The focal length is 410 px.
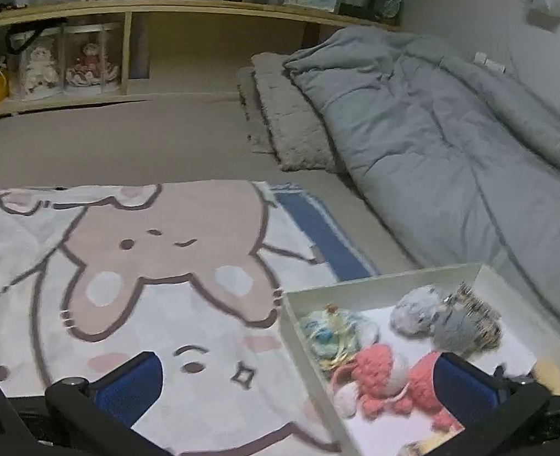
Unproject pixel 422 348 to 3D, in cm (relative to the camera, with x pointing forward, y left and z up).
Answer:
(44.8, -16.7, -13.9)

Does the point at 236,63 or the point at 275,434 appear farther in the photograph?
the point at 236,63

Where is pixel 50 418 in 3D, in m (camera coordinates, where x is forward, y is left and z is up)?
(0.079, 0.056, -0.044)

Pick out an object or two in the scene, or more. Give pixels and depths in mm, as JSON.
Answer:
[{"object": "cartoon blanket", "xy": [22, 288], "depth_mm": 441}, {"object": "pink doll", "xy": [379, 379], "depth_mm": 359}, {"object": "wooden shelf", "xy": [130, 7], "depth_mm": 942}]

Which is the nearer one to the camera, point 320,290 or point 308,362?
point 308,362

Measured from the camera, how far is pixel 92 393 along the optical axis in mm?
92

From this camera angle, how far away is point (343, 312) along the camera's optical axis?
1.490ft

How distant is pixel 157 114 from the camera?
1024 mm

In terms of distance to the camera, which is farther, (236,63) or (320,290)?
(236,63)

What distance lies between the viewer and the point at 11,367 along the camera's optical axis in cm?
34.2

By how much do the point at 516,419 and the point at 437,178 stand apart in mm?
664

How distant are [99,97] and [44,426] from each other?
1.160 m

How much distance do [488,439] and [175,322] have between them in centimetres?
41.9

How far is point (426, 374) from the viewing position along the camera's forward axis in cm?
36.1

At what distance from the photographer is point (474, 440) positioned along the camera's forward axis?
6.4 centimetres

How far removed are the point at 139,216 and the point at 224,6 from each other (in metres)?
0.723

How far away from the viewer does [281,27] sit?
4.431 feet

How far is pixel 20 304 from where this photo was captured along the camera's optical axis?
41.9cm
